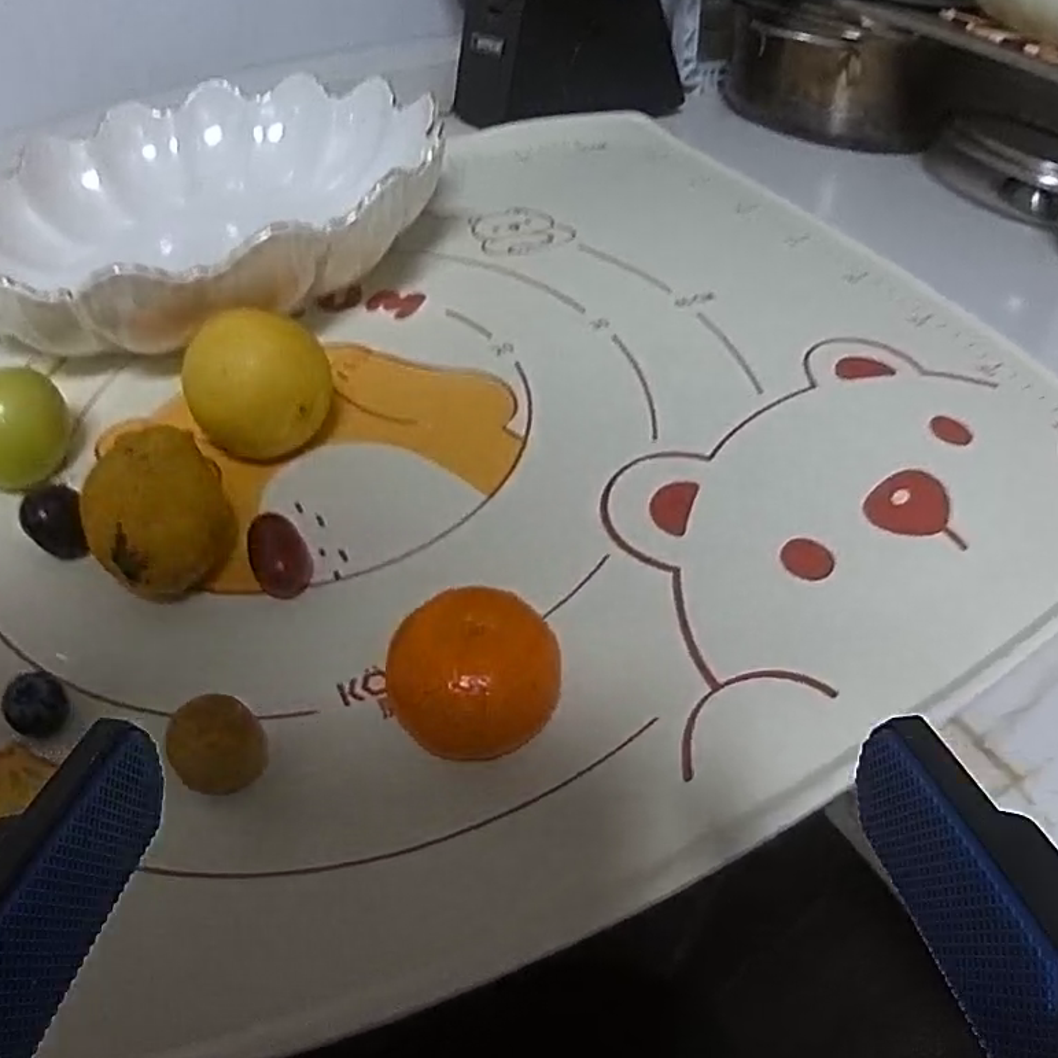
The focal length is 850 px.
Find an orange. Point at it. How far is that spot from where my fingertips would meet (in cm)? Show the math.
Where the fingertips would meet: pixel (513, 710), depth ≈ 12.9 cm
Orange: pixel (476, 668), depth ≈ 20.3 cm
Forward = object depth - fingertip depth = 20.3 - 12.9 = 7.4 cm
Right of the fingertips ≈ -0.8 cm
Down from the fingertips ≈ 1.0 cm
Total distance = √(forward² + right² + down²) = √(7.4² + (-0.8)² + 1.0²) = 7.5 cm
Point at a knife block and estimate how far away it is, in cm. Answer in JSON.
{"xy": [575, 36], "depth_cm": 55.3}
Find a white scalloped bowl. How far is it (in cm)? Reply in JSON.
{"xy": [125, 235], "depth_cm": 46.6}
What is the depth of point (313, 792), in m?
0.210
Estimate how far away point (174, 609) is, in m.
0.258
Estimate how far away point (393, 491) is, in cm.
30.0
